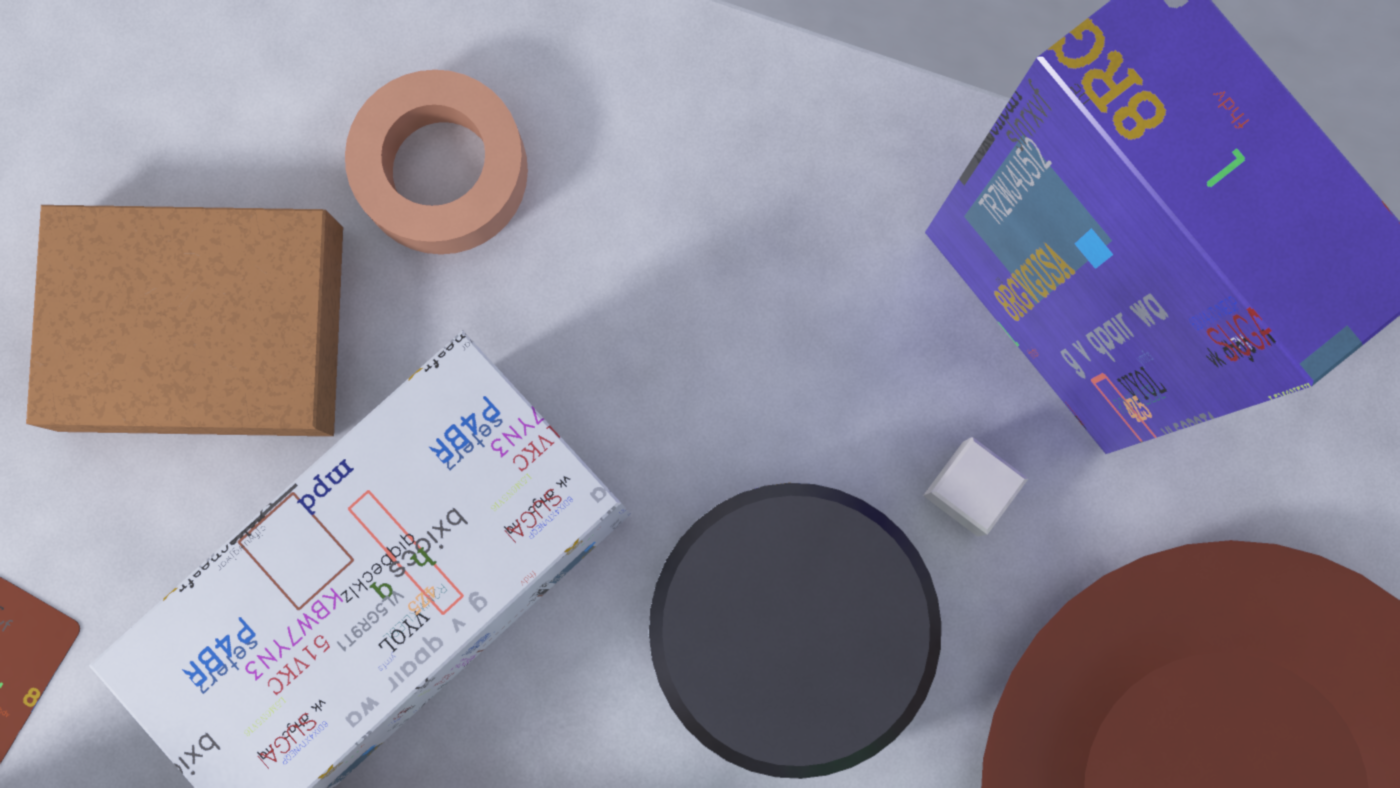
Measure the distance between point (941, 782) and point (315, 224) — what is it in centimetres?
25.5

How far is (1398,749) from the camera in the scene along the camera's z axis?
0.483 m

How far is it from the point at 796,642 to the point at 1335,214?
0.196m

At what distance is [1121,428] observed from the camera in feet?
1.539

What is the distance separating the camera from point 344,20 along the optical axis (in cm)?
51.9

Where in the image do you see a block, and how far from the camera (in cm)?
(975, 487), 48.2 cm

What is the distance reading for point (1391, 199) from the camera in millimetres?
1055

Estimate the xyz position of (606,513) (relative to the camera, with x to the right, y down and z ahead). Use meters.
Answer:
(-0.025, 0.032, 0.433)

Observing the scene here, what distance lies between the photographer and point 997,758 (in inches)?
18.66

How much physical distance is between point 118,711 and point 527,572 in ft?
0.505

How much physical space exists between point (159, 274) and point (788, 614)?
21.4 cm

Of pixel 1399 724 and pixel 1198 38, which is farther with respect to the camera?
pixel 1399 724

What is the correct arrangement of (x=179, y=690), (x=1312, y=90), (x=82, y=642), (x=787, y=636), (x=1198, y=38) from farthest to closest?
(x=1312, y=90), (x=82, y=642), (x=787, y=636), (x=179, y=690), (x=1198, y=38)

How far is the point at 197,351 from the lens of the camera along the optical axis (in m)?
0.480

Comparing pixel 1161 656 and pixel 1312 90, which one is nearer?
pixel 1161 656

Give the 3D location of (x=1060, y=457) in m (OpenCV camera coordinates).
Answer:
(0.113, 0.020, 0.503)

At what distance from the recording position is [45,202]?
512mm

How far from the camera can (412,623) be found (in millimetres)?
429
